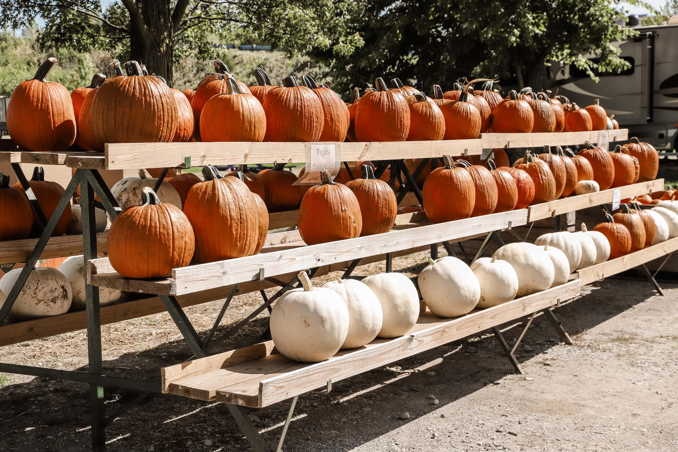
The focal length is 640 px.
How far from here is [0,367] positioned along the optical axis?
336cm

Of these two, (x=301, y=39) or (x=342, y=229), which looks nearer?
(x=342, y=229)

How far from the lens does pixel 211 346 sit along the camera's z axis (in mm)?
3127

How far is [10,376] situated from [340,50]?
12.5 m

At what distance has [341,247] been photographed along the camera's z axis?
329 centimetres

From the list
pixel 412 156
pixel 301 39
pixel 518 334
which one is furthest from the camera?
pixel 301 39

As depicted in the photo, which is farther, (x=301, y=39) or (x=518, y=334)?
(x=301, y=39)

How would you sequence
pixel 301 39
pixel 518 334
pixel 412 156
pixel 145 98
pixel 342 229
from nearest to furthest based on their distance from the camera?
pixel 145 98 → pixel 342 229 → pixel 412 156 → pixel 518 334 → pixel 301 39

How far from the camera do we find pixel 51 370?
3275 millimetres

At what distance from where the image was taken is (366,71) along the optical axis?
17.3 metres

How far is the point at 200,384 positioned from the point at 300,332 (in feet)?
1.62

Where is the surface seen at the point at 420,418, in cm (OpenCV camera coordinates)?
(45, 108, 359)

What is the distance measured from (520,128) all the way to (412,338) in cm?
267

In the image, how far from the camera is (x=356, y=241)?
133 inches

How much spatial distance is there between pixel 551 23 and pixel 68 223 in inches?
539

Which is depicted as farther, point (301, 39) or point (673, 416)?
point (301, 39)

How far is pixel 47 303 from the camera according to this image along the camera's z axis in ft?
10.9

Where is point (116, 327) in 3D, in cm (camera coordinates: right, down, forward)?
(-190, 87, 548)

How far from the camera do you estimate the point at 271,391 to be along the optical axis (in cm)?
259

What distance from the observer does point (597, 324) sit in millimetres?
5469

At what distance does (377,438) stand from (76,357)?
8.28ft

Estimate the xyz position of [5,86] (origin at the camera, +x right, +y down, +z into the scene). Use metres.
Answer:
(-12.78, -5.35, 24.58)

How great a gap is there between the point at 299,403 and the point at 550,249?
2174mm
